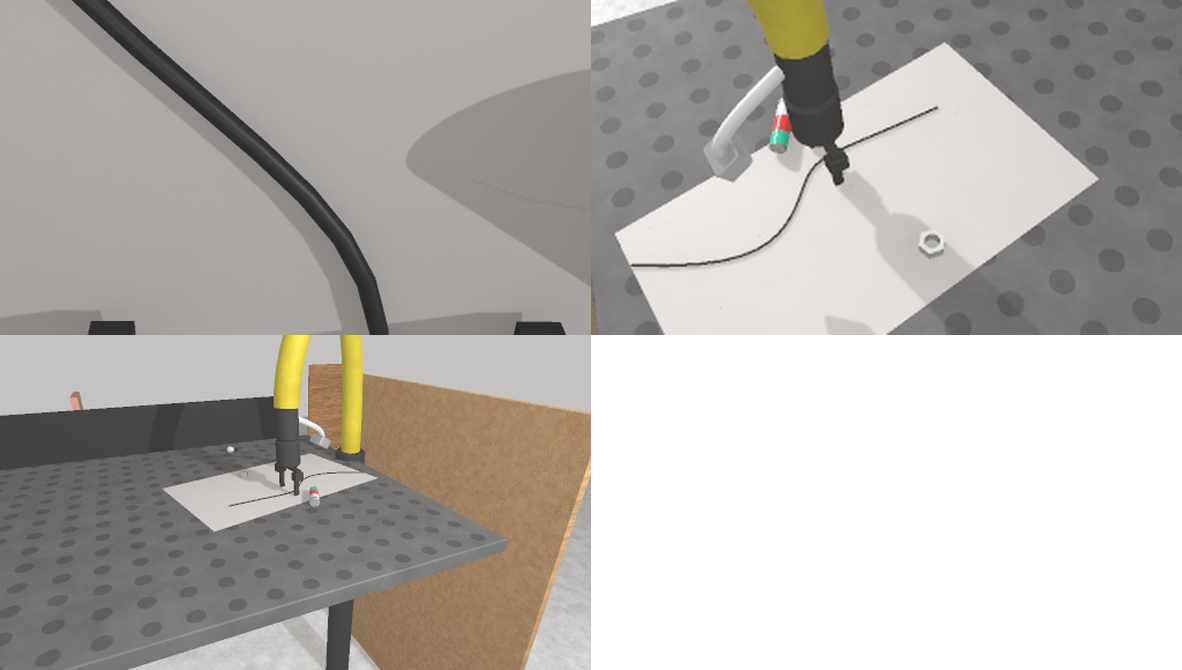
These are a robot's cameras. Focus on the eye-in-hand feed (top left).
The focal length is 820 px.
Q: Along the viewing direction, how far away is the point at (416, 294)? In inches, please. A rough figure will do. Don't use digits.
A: five inches
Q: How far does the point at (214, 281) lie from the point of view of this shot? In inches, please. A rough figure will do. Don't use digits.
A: five inches
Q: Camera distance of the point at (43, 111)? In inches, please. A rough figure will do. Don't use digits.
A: four inches
